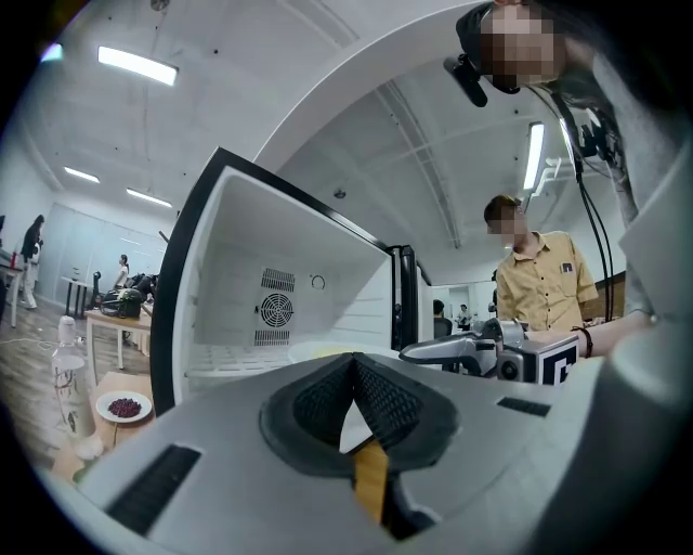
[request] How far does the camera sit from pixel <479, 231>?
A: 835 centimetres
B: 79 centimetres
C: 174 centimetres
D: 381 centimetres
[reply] D
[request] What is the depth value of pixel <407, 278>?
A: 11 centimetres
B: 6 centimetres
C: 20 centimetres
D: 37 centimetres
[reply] D
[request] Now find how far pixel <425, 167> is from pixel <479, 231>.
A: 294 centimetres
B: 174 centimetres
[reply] A
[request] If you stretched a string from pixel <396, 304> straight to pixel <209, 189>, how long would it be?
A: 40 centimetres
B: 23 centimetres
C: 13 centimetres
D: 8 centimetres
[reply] A
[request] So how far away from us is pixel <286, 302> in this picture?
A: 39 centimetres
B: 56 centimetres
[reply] A
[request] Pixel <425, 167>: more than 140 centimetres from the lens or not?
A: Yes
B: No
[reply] A
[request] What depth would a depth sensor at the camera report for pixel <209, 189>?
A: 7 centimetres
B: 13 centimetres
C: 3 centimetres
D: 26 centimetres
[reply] B
